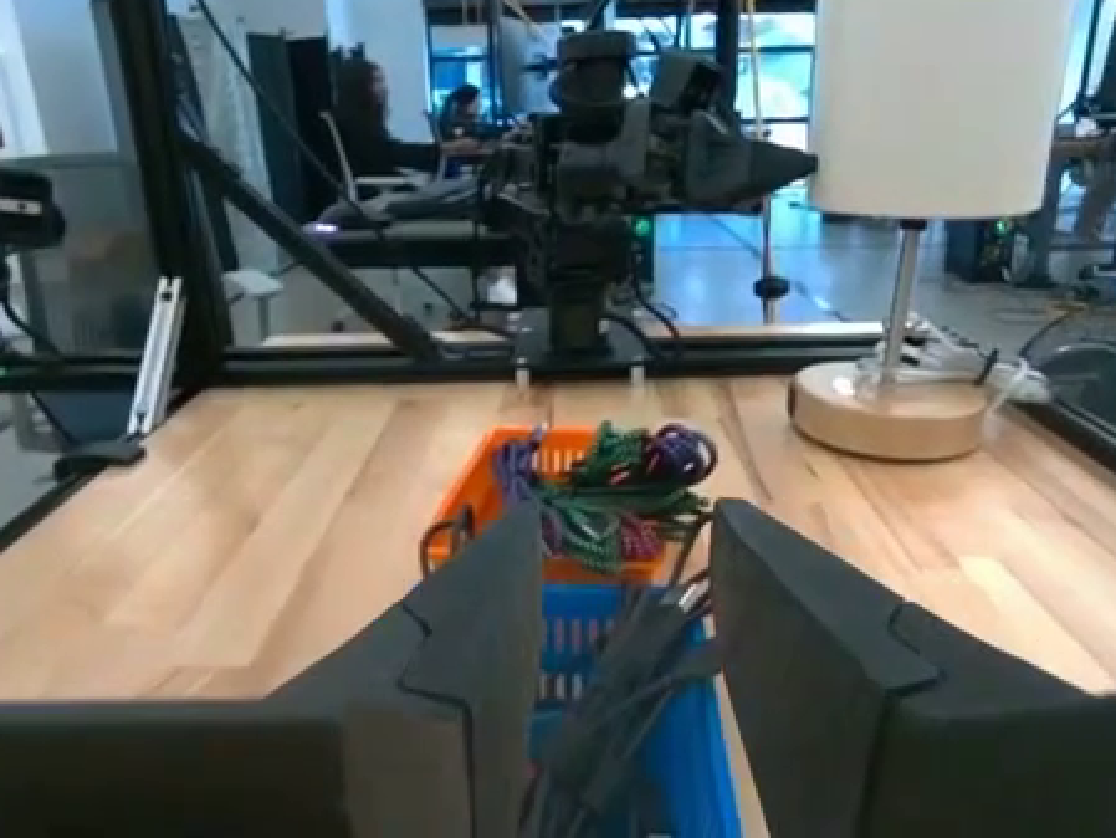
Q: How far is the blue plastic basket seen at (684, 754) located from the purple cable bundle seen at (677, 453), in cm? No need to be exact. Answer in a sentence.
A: Taking depth into account, the blue plastic basket seen at (684, 754) and the purple cable bundle seen at (677, 453) are 13 centimetres apart.
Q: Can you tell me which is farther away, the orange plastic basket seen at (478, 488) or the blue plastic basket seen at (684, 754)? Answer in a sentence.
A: Comparing how far the orange plastic basket seen at (478, 488) and the blue plastic basket seen at (684, 754) are from the camera, the farther is the orange plastic basket.
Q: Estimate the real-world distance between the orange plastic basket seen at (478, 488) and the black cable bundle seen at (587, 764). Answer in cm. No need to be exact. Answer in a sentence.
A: The direct distance between the orange plastic basket seen at (478, 488) and the black cable bundle seen at (587, 764) works out to 22 centimetres.
